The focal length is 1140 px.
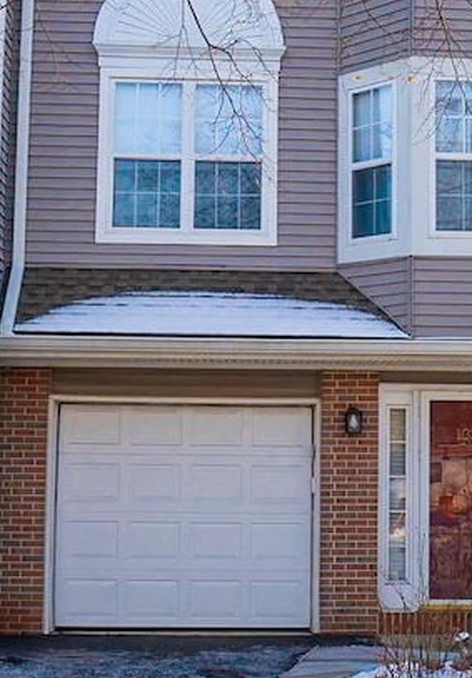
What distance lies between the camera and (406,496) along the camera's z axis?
10579 millimetres

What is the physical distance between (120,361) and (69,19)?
3494 millimetres

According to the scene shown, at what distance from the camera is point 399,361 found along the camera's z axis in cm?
1028

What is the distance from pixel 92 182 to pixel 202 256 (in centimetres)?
127

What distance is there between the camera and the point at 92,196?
36.5 ft

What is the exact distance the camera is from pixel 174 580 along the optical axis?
35.5 ft

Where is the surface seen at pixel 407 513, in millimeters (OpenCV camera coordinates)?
(1605, 1628, 10546)

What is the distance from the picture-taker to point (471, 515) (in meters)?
10.6

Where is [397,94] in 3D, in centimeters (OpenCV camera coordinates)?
(153, -231, 1067)

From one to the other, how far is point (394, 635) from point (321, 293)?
323cm

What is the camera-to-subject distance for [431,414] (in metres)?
10.7

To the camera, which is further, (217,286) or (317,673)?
(217,286)

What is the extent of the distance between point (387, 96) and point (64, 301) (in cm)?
360

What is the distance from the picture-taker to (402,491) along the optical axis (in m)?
10.6

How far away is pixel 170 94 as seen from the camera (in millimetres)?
11236

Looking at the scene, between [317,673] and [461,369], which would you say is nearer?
[317,673]

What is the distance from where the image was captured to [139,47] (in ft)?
36.7

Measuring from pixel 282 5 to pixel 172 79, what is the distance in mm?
1318

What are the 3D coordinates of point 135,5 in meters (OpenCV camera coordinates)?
(-0.96, -3.25, 11.29)

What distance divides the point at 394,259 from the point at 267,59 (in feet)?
7.80
